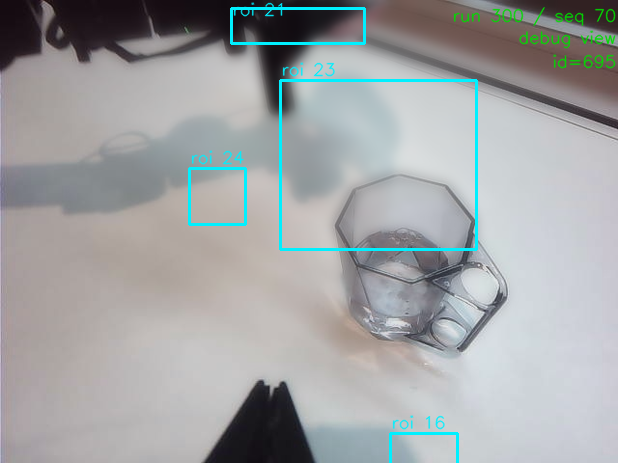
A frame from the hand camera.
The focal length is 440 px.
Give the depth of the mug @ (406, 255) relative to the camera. 34.2cm
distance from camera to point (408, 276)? 35.0cm
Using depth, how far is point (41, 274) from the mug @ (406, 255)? 31.0cm
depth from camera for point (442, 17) 58.5cm
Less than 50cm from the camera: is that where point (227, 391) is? yes
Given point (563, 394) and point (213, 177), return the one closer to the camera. point (563, 394)
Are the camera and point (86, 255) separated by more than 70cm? no
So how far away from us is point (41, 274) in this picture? 38.1cm
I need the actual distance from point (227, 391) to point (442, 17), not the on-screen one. 53.4cm
